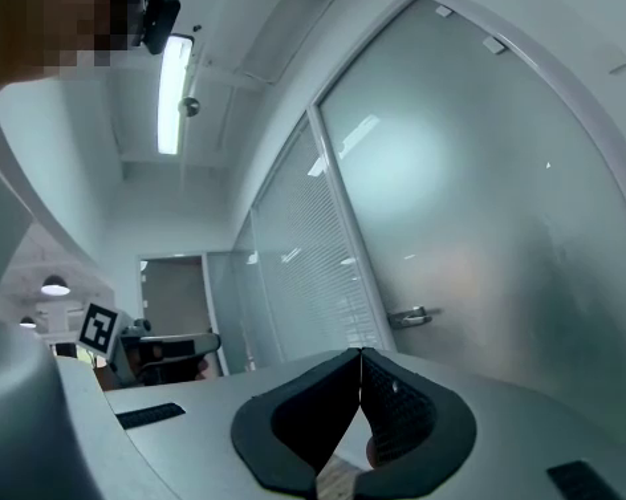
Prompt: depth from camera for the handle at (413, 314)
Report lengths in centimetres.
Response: It's about 61.7 cm away.

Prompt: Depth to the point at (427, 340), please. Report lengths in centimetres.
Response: Estimated at 57.5 cm.

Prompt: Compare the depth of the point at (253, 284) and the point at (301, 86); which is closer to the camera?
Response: It's the point at (301, 86).

